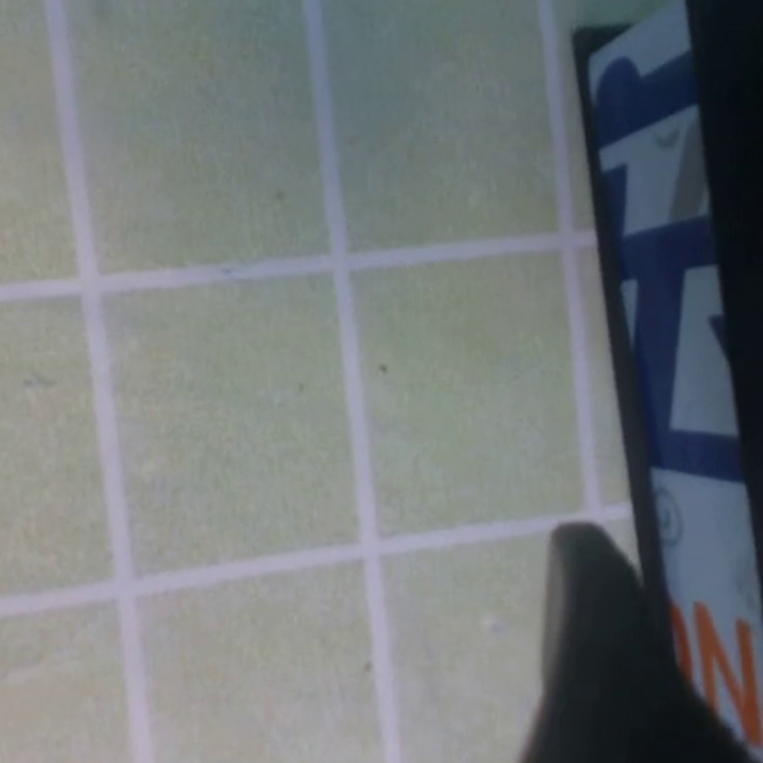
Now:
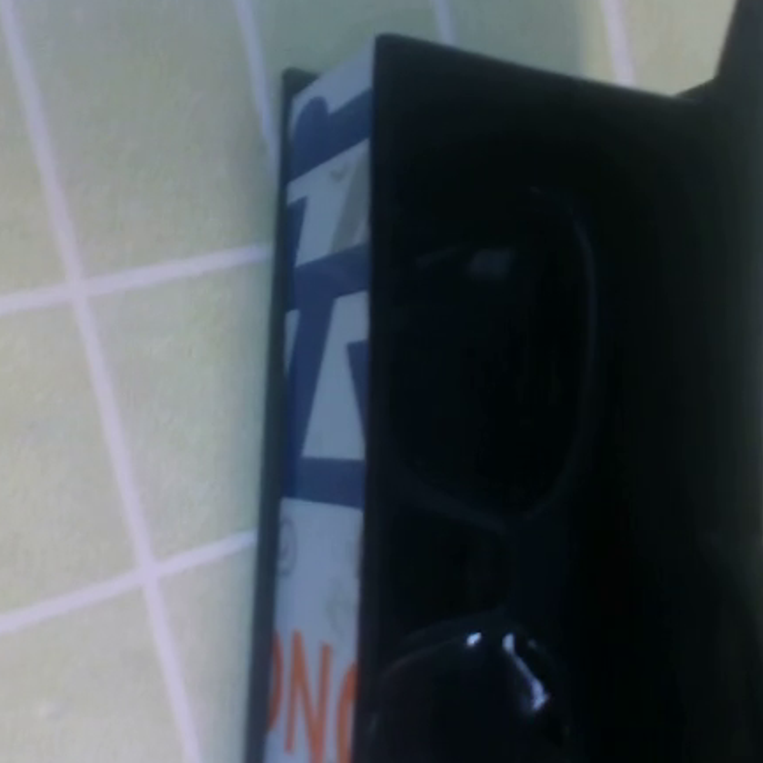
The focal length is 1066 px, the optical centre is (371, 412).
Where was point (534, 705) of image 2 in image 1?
out of view
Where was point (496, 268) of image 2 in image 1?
out of view
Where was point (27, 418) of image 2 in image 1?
[512, 346]
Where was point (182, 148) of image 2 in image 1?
hidden
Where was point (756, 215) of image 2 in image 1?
out of view
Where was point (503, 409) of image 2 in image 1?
out of view
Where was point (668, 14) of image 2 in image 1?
out of view
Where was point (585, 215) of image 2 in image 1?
out of view
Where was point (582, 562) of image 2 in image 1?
out of view
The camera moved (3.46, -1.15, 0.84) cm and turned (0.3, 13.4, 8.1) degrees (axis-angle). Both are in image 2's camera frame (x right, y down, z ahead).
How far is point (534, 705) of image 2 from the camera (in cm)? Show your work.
Same point in image 1: out of view, so can't triangulate
Estimated depth ≈ 18.5 cm
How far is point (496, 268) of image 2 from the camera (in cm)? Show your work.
Same point in image 1: out of view, so can't triangulate
Estimated depth ≈ 18.9 cm
